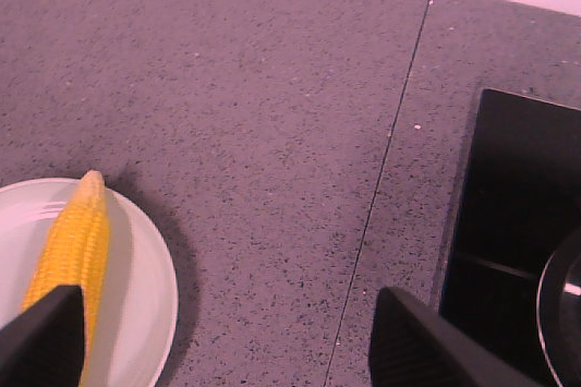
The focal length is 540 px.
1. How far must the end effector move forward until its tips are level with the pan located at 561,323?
about 0.193 m
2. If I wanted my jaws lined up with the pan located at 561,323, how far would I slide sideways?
right: 0.213 m
